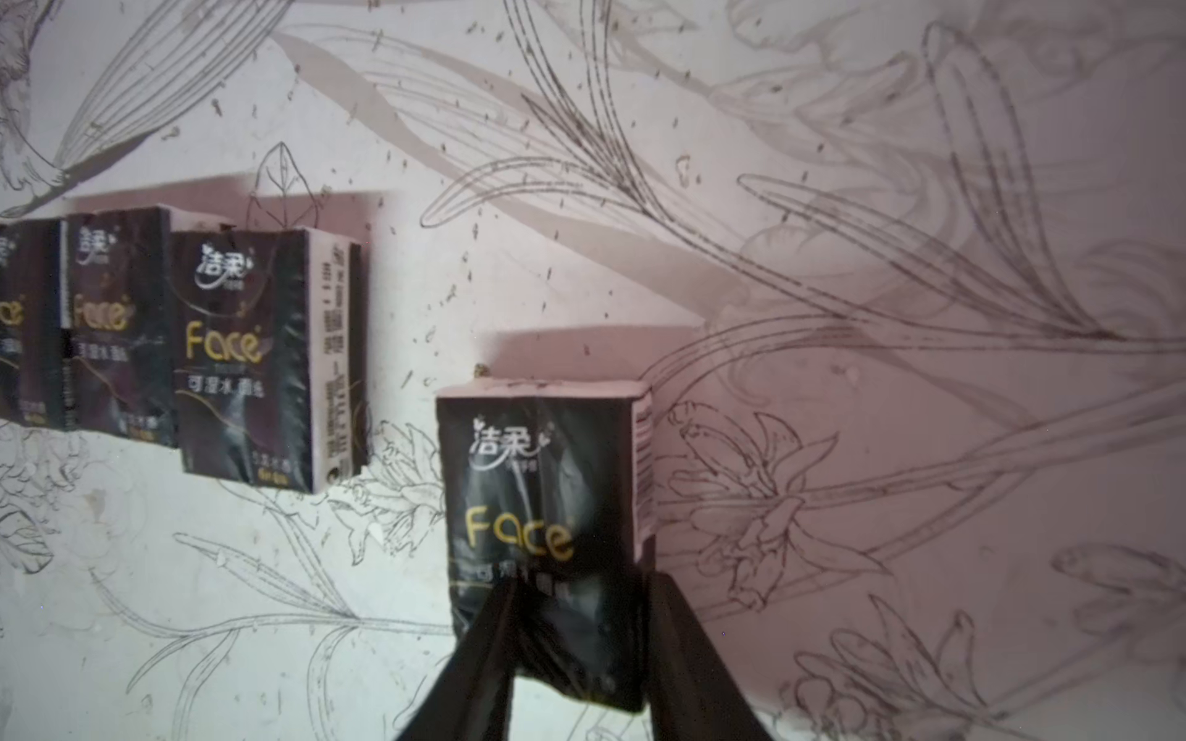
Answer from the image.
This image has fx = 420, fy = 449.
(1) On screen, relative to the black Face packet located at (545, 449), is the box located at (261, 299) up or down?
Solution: Up
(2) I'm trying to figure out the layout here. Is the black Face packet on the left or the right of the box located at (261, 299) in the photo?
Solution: Right
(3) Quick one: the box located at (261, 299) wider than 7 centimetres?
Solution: No
